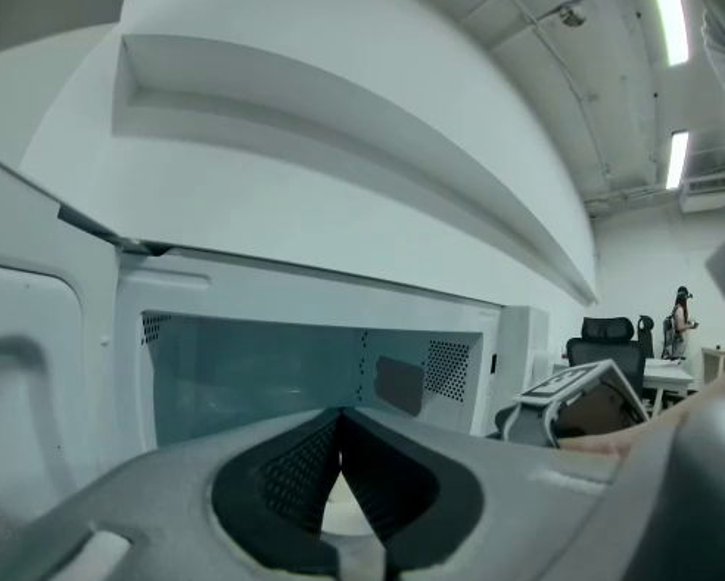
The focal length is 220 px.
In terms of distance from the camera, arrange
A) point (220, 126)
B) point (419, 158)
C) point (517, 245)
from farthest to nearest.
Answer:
point (517, 245) > point (419, 158) > point (220, 126)

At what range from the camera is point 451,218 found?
778mm

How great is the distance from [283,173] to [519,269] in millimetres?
1229

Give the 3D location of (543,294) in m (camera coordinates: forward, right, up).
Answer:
(1.330, 1.254, -0.015)

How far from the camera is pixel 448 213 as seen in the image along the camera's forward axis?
0.772 metres

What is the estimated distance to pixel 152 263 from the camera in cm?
8.0

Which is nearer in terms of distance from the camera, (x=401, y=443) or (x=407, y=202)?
(x=401, y=443)

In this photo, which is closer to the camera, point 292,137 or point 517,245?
point 292,137

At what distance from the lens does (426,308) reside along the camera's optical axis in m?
0.174

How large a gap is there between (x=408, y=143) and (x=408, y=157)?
0.064 meters

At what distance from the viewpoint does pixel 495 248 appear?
95.1 cm

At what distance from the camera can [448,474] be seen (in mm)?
56

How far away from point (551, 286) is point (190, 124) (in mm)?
2198

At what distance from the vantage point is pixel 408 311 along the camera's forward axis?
0.536ft

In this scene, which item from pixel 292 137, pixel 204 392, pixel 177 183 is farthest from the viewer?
pixel 292 137

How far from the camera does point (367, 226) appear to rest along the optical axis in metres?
0.577

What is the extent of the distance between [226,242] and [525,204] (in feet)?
3.550

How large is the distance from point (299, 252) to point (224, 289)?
395 mm

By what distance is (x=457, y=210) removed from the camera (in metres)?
0.805

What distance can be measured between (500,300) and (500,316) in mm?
847

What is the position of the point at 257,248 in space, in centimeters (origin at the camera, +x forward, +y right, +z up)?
(42.9, -21.7, 8.9)

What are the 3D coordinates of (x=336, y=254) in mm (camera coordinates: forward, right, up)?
(526, -61, 87)

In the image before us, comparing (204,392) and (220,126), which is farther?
(220,126)
